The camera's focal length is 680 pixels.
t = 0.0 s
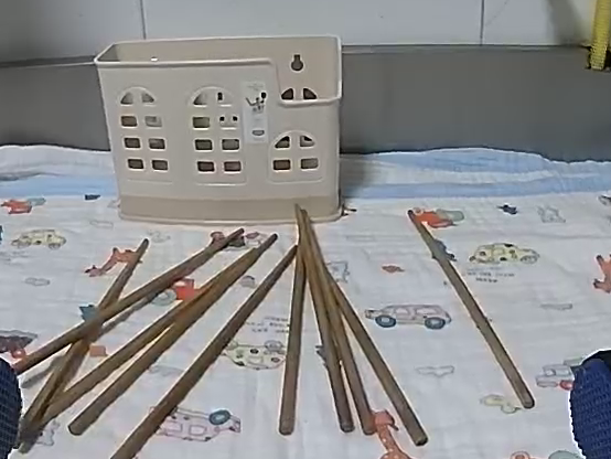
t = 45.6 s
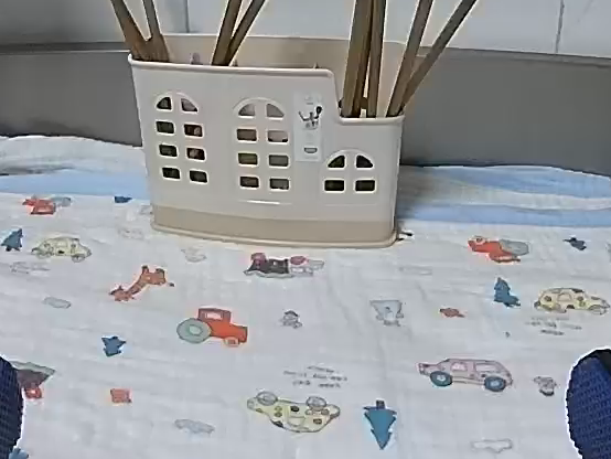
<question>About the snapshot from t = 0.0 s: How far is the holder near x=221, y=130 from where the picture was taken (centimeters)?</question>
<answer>It's roughly 53.5 centimetres from the lens.</answer>
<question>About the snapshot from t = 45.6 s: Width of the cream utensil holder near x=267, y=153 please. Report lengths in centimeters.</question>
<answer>I'd estimate 19.0 centimetres.</answer>
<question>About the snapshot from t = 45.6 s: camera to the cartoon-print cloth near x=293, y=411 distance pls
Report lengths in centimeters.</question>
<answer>That's 36.6 centimetres.</answer>
